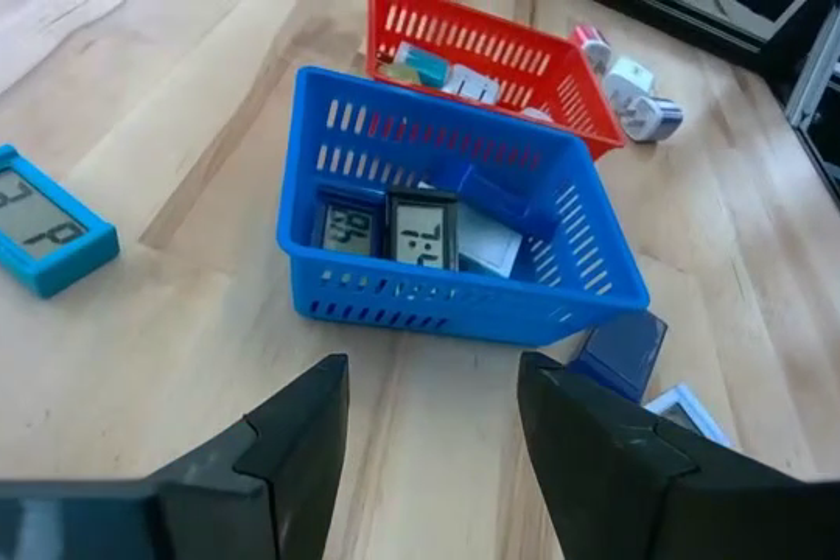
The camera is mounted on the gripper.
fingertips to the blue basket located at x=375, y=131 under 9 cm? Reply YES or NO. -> NO
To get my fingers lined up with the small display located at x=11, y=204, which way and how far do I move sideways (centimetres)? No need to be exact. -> left 16 cm
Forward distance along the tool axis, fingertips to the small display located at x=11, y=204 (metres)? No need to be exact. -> 0.10 m
